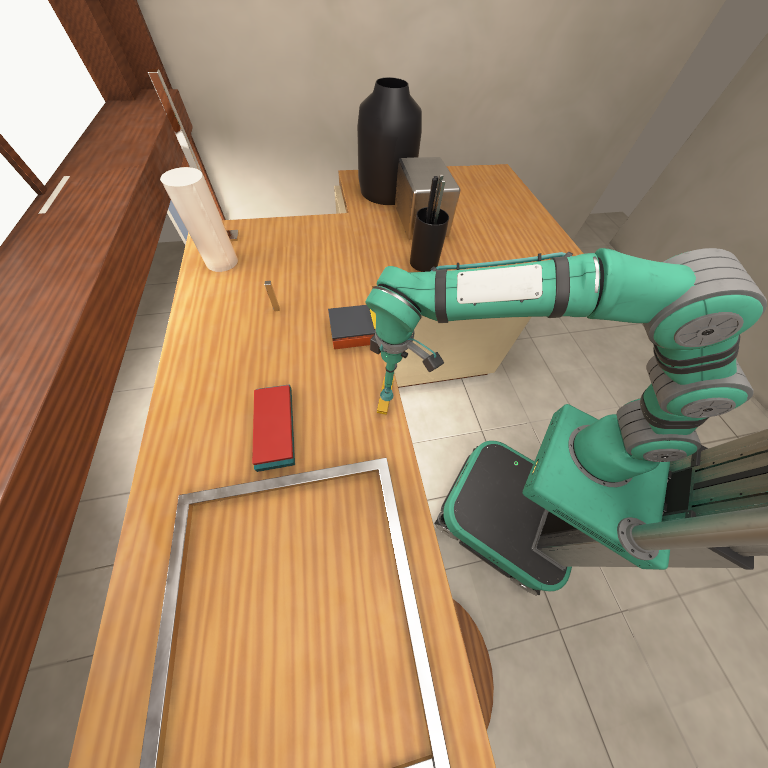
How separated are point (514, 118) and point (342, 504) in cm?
217.1

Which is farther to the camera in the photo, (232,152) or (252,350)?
(232,152)

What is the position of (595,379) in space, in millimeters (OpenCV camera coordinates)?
(1454, -31, 2049)

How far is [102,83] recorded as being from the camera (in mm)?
1131

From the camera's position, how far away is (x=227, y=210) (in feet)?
5.810

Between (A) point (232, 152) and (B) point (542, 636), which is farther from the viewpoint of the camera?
(A) point (232, 152)

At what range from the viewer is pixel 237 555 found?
0.620 m

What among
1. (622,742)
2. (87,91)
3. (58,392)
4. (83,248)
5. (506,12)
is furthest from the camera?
(506,12)

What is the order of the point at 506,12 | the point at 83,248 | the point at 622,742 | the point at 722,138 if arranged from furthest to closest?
the point at 722,138 > the point at 506,12 > the point at 622,742 > the point at 83,248

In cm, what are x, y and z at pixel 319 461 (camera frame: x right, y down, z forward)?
(-15.8, 19.0, 72.9)

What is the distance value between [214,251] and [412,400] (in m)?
1.287

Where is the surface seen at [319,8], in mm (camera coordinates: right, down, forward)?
(-261, -1519, 1206)

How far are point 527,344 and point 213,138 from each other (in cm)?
222.6

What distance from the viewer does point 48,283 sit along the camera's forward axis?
650 millimetres

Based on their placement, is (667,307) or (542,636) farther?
(542,636)

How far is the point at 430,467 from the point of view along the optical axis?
65.92 inches

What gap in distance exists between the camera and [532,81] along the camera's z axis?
1.538m

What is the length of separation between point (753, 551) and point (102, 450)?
8.232 feet

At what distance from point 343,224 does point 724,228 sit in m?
2.689

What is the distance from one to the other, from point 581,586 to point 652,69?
2696 millimetres

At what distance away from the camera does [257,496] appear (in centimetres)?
68.1

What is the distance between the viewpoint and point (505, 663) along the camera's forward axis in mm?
1259

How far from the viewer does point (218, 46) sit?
123.8 centimetres
